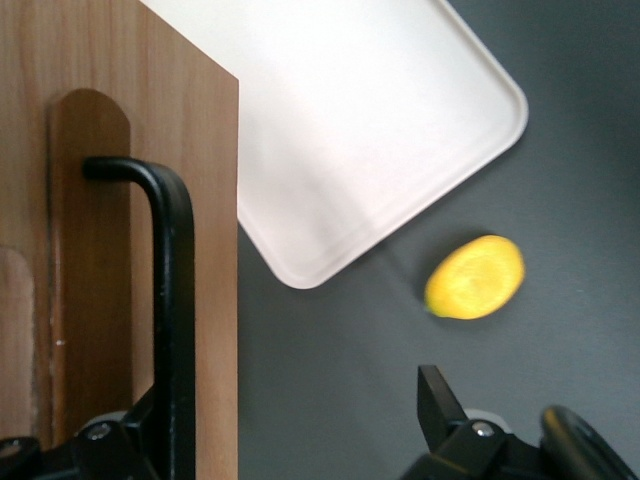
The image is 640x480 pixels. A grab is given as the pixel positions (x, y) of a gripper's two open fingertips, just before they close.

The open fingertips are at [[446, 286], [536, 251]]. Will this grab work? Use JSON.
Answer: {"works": false, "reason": "finger_hits_object"}

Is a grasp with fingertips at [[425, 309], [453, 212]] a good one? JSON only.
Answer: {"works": false, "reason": "slips"}

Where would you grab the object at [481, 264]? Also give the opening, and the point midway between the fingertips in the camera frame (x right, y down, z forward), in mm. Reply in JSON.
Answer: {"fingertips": [[443, 241], [496, 314]], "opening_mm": 76, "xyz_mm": [126, 32, 334]}

